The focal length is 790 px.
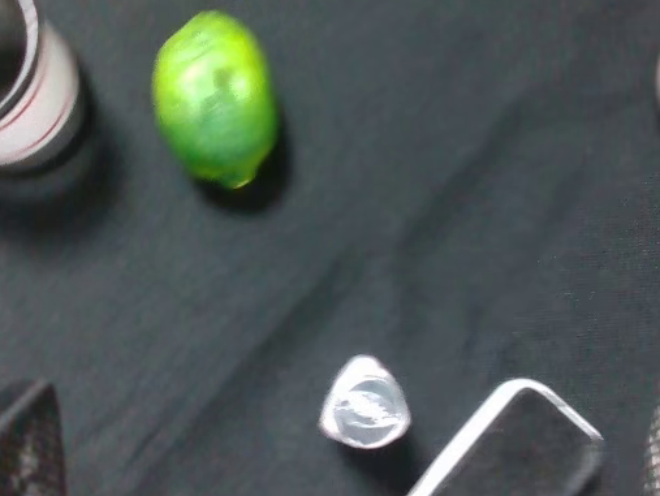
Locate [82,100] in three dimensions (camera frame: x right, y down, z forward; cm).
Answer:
(-13.6, -8.1, 43.8)

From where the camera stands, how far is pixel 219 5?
455mm

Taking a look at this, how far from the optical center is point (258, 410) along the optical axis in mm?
433

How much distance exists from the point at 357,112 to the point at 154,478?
0.229m

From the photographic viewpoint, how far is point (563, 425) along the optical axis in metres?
0.400

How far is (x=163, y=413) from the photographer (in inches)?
17.04

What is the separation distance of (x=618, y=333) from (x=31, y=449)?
0.381 meters

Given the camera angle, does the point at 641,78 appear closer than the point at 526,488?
No

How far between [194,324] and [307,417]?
0.080 meters

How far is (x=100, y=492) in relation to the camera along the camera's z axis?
1.404 feet

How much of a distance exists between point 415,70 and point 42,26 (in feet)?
0.655

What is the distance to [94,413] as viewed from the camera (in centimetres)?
43.3

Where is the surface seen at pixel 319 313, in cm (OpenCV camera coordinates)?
(-0.6, 3.6, 43.8)

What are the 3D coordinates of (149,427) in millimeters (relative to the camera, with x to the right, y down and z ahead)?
(-97, 97, 432)

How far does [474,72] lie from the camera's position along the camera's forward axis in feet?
1.473

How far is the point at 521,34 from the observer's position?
449 millimetres

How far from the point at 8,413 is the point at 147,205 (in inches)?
13.46

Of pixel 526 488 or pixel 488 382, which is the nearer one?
pixel 526 488

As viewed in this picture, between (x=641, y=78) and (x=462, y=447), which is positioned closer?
(x=462, y=447)

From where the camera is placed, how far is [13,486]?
0.376 ft

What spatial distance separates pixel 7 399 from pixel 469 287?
1.140 feet
